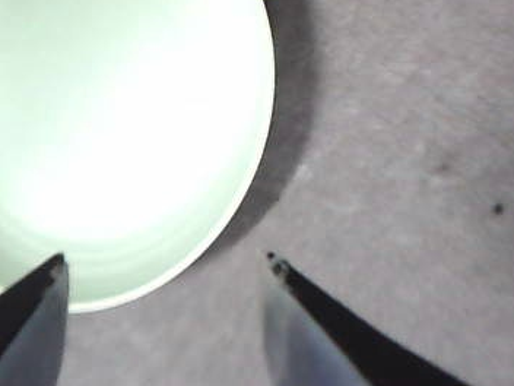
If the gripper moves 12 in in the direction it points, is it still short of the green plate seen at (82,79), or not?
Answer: No
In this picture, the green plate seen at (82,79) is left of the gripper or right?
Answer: Left
